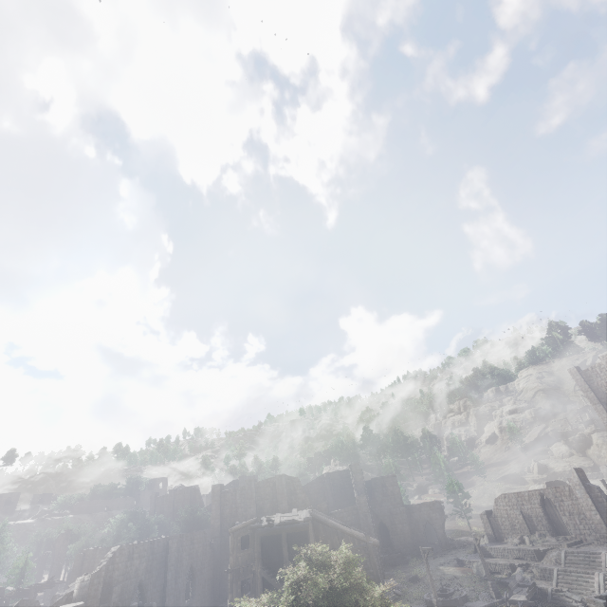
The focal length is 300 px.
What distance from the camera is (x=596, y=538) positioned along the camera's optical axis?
29.9 m

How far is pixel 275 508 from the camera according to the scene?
129 ft

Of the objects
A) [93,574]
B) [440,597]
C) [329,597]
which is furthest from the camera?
[440,597]

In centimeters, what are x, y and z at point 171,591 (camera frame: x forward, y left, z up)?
(2930, 1277, -2779)

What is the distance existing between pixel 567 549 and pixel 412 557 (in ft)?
69.6

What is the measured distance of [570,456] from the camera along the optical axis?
6469cm

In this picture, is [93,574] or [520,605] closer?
[93,574]

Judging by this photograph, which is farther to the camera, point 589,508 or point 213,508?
point 213,508

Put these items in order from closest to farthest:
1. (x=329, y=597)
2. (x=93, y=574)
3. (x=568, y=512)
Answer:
(x=329, y=597) → (x=93, y=574) → (x=568, y=512)

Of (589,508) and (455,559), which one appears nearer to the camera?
(589,508)

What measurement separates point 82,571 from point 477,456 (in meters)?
82.2

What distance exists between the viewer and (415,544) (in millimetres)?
45750

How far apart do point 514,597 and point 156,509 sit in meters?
65.2

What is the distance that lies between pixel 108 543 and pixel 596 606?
236 feet

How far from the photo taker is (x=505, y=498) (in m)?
38.7

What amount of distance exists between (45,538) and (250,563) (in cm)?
7314

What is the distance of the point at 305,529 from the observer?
85.1 ft

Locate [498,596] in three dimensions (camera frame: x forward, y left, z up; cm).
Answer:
(2772, -1780, -2672)

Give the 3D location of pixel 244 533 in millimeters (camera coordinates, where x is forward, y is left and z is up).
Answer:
(25875, 5054, -19608)

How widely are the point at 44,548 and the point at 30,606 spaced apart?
186 ft

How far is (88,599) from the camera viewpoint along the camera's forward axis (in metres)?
21.7

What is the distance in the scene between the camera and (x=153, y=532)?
53.3m

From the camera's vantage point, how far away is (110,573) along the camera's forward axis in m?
24.1
